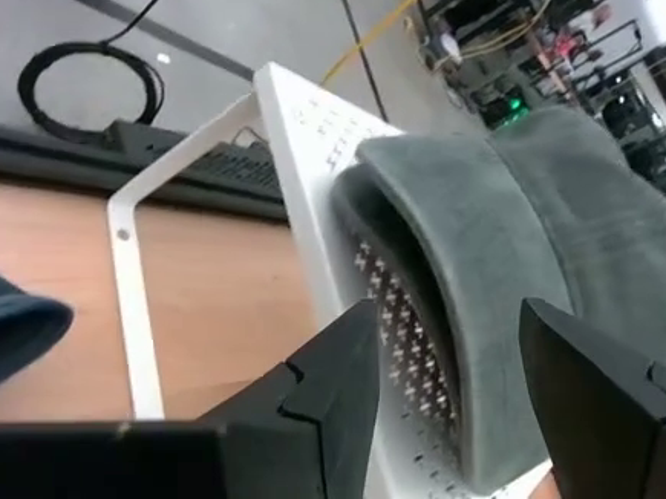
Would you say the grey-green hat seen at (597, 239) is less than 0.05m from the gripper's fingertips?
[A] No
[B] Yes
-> [A] No
